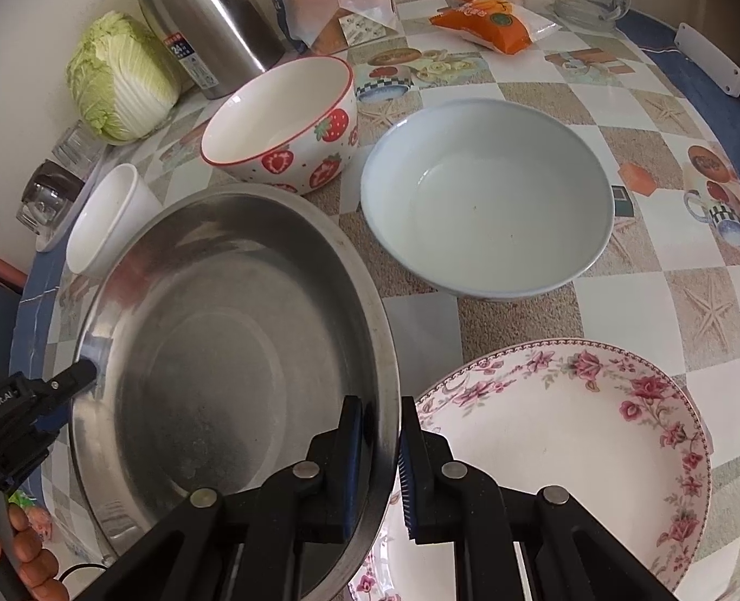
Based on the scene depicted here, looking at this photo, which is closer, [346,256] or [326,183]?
[346,256]

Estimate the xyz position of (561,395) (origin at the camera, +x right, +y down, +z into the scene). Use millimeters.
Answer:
(88, 43, 130)

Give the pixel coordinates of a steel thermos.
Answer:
[202, 13]

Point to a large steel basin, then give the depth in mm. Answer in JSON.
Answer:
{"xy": [214, 337], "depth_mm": 169}

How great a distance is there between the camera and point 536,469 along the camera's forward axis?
0.125 metres

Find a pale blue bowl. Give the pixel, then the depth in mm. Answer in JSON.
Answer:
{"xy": [486, 195], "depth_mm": 167}

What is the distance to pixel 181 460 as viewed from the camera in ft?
0.504

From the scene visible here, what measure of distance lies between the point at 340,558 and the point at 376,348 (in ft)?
0.243

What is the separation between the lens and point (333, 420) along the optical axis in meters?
0.139

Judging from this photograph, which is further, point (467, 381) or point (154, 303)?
point (154, 303)

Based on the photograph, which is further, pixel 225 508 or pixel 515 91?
pixel 515 91

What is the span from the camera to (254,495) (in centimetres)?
7.0

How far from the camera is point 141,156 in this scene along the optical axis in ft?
1.149

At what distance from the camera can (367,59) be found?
0.274 metres

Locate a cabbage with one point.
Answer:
[116,76]

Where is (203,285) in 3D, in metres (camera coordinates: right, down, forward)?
(-0.099, -0.010, 0.181)

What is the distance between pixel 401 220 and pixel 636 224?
0.489 feet

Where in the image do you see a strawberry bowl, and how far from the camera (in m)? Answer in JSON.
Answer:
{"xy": [278, 120], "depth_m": 0.237}

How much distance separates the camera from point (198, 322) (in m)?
0.175

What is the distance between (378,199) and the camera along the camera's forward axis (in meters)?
0.146

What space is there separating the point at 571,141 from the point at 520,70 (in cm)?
16.1

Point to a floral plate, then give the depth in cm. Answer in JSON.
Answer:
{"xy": [572, 456], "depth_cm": 12.1}

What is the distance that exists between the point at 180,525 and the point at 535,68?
0.362 m
